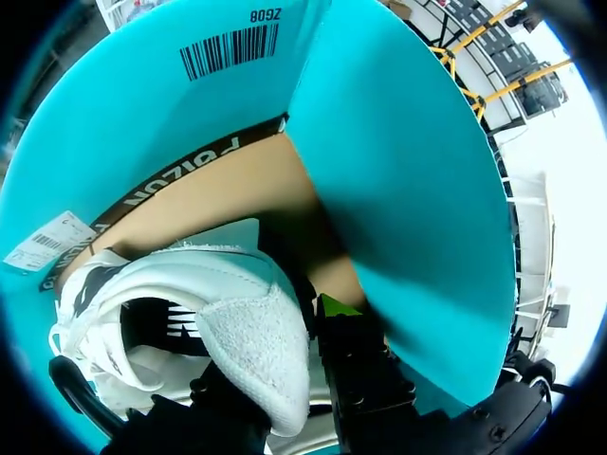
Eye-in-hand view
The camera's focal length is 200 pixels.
Question: Which one is closer to the lens, point (386,254) or point (332,264), in this image?
Answer: point (386,254)

Question: If you stretched a string from point (358,190) straight to point (386,254), how long would it be? No need to be exact.
Answer: about 4 cm

Question: Distance, point (450,259) to point (450,184)? No need to be exact.
Answer: about 3 cm

Question: In this picture, how far from the camera is point (459,278)? No need to be exact.
Answer: about 7 cm

Question: Could you estimate how far point (367,207) is from the camera? No need to be exact.
Answer: about 11 cm

Question: How far does the camera sit from point (450,184)? No need to be exact.
Answer: about 5 cm

Question: Point (450,259) vs point (358,190): is the first one farther from the camera?
Answer: no

Question: Now find how far point (367,207) is from point (332,264). No need to be exact.
Answer: about 8 cm

